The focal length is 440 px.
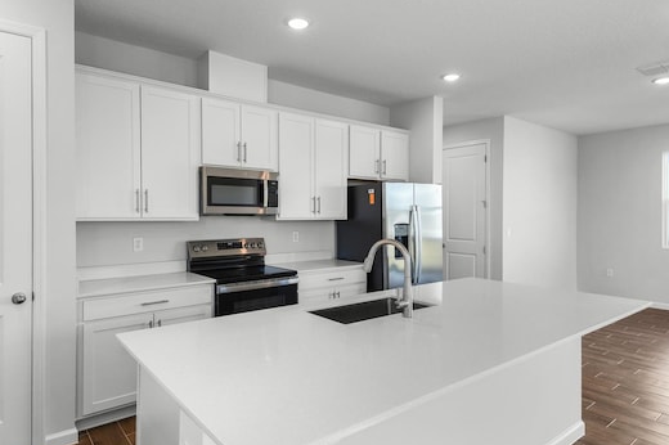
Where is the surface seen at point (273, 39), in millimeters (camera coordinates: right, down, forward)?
(-452, -1342, 3263)

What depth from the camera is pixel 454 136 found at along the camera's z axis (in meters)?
6.28

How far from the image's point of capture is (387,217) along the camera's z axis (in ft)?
13.5

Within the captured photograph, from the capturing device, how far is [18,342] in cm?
227

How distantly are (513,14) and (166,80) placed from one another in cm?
258

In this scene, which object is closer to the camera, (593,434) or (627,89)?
(593,434)

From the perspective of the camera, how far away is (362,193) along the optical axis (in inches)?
170

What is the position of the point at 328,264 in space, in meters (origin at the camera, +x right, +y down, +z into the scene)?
(-0.06, 0.40, 4.15)

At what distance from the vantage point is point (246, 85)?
3673 millimetres

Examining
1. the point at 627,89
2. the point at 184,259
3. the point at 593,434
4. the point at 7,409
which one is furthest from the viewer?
the point at 627,89

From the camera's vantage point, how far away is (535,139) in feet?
20.6

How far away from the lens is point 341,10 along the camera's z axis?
112 inches

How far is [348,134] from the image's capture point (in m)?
4.38

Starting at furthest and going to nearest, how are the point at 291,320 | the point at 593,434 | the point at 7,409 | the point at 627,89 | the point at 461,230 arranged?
1. the point at 461,230
2. the point at 627,89
3. the point at 593,434
4. the point at 7,409
5. the point at 291,320

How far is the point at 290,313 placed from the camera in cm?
200

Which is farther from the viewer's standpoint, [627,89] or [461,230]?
[461,230]

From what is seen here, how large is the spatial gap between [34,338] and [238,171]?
1792 mm

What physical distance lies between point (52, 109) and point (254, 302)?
1.76m

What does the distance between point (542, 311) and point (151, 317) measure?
230cm

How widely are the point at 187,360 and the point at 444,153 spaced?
5.58 metres

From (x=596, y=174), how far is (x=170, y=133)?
6501 millimetres

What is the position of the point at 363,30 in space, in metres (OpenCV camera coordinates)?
(0.20, -1.34, 3.14)

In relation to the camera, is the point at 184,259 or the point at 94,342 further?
the point at 184,259
